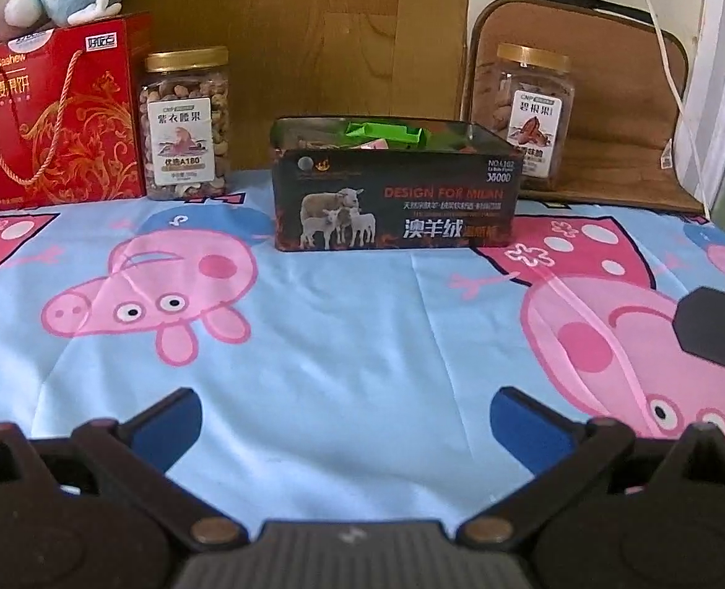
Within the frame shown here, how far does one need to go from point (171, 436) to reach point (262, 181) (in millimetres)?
417

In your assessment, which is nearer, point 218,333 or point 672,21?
point 218,333

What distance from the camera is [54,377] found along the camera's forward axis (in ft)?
0.759

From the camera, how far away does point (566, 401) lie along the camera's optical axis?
0.820 feet

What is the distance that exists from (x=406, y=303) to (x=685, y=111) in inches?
25.60

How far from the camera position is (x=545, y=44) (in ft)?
1.658

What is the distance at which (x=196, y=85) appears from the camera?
400 mm

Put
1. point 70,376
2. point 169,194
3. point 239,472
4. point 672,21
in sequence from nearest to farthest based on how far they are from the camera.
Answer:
point 239,472 < point 70,376 < point 169,194 < point 672,21

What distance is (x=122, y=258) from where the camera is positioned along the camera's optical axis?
0.340 metres

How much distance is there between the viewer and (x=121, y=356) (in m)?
0.254

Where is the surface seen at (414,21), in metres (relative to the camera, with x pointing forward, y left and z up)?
(0.498, -0.066, 0.338)

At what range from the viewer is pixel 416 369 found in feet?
0.876

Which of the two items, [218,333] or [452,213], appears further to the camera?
[452,213]

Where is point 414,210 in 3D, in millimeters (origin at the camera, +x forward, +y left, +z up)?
(360, -41, 67)

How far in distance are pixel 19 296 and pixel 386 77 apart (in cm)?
48.1

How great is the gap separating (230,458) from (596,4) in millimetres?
674

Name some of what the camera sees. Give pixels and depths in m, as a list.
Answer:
- worktop (372,354): 0.275 m
- nut jar (186,124): 0.405 m
- red gift bag (59,119): 0.352 m
- dark open box (394,196): 0.352 m

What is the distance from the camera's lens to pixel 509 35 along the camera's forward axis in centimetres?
50.2
